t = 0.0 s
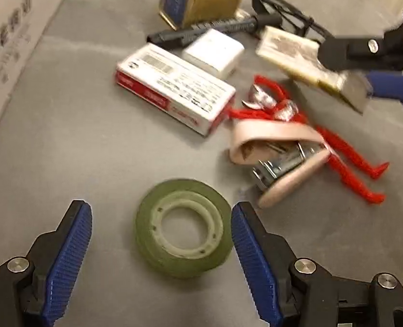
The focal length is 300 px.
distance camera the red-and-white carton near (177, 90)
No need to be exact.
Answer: about 17 cm
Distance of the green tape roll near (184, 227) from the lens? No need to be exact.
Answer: about 14 cm
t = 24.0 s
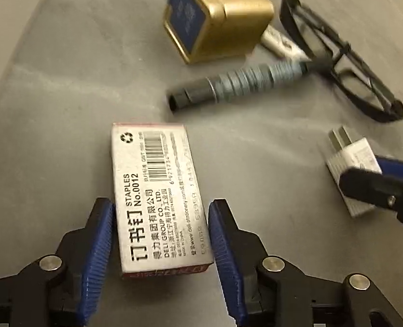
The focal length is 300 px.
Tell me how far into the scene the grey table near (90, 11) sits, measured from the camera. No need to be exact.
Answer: about 18 cm
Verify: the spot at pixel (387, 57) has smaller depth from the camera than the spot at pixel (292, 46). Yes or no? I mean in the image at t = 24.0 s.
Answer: no
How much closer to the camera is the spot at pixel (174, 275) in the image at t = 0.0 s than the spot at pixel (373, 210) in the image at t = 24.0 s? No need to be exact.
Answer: 6 cm
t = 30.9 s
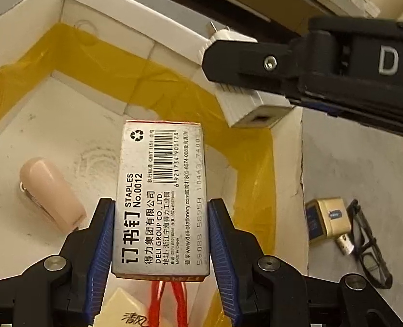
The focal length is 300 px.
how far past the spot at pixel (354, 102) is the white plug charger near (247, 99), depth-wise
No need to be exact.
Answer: about 6 cm
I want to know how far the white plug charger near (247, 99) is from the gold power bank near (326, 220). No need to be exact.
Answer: about 23 cm
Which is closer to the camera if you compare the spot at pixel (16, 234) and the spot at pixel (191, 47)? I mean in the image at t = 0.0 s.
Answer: the spot at pixel (16, 234)
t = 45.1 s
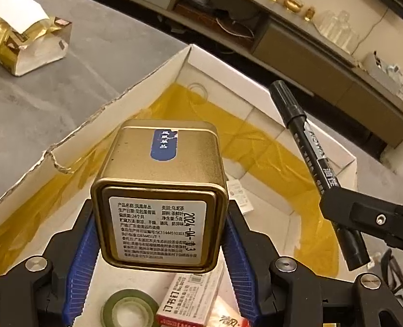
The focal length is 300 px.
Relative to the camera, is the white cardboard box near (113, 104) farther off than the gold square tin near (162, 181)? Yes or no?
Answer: yes
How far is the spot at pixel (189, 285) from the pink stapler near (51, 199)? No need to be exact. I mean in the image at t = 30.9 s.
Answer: about 13 cm
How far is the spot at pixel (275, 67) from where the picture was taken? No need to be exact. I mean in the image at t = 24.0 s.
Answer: about 19 cm
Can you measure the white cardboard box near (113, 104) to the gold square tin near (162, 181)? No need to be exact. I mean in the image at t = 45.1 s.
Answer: about 10 cm
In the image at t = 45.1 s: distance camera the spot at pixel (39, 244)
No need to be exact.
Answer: about 21 cm
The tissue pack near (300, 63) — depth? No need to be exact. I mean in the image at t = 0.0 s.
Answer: about 18 cm
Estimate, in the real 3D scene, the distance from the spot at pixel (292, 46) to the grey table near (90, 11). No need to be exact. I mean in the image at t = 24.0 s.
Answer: about 15 cm
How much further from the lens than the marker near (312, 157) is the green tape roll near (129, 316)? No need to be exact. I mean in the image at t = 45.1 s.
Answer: about 4 cm
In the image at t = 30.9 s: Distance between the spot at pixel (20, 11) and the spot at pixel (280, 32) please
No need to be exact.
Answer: about 166 cm
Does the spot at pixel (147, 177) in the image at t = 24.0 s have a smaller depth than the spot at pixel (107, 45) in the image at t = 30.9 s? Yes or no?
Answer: yes
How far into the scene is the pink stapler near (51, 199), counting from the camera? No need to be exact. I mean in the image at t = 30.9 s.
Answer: about 19 cm
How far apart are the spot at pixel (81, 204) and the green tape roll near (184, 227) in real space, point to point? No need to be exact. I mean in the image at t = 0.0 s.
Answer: about 5 cm
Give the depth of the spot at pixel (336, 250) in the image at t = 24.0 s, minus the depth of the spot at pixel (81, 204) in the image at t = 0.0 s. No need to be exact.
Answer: 6 cm
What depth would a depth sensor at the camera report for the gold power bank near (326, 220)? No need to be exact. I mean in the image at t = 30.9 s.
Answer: about 30 cm
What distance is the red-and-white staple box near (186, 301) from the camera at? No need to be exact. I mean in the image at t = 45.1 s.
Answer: about 22 cm
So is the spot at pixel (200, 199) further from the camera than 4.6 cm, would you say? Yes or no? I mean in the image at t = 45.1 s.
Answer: yes
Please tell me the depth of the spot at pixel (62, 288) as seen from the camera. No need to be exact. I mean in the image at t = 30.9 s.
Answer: about 7 cm
